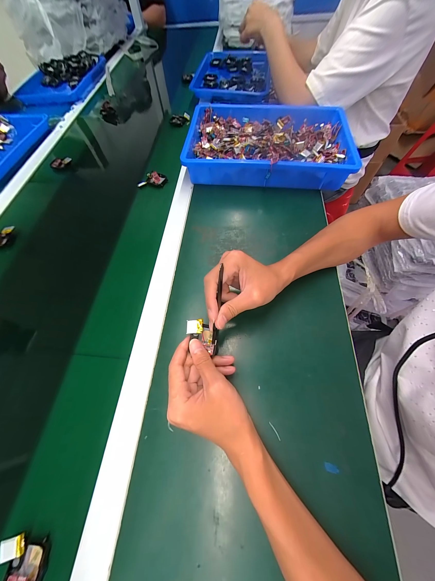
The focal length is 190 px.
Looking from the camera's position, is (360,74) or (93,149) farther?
(93,149)

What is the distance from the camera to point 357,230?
32.3 centimetres

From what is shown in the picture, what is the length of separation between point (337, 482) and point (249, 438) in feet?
0.430

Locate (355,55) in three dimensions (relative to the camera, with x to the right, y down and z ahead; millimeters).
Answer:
(316, -538, 447)

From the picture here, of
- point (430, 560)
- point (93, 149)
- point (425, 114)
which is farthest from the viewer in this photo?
point (93, 149)

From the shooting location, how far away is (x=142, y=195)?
462 millimetres

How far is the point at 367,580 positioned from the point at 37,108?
130.6 centimetres

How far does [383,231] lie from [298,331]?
222mm

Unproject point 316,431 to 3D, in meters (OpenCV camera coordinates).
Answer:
(0.129, 0.184, 0.254)

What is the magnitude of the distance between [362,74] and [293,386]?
28.53 inches

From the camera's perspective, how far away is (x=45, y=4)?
686 mm

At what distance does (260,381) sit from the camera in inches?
11.05

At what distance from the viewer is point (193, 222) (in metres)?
0.418

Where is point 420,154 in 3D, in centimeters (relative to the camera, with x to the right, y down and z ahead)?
(133.9, -89.3, 128.3)

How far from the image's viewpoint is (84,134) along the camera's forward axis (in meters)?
1.619

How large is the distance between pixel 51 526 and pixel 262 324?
0.359 m

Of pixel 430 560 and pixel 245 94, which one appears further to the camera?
pixel 430 560

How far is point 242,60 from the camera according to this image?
700mm

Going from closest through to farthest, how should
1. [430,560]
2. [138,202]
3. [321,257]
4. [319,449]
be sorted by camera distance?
[319,449] → [321,257] → [138,202] → [430,560]

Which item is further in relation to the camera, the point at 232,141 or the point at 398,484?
the point at 232,141

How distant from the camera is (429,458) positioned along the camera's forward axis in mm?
262

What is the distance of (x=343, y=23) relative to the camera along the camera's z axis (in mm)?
581

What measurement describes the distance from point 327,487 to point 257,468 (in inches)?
4.21
